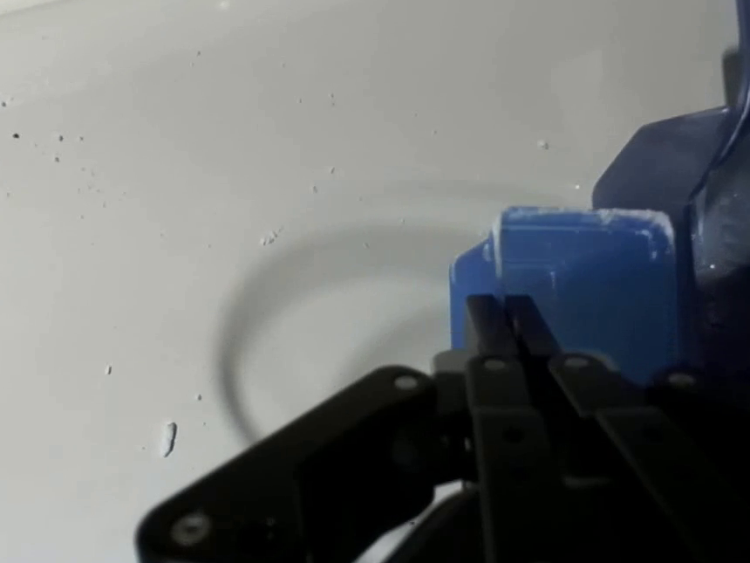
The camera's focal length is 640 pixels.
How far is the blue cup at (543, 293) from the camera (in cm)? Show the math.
True span ≈ 6.3 cm
Endpoints: (450, 291), (677, 296)
Span in pixels = √((677 - 450)² + (296 - 291)²) = 227 px
Depth = focal length · true span / span in pixels = 640 · 6.3 / 227 = 17.8 cm
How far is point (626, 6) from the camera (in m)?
0.242
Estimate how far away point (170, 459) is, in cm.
23.7
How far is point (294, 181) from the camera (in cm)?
22.7
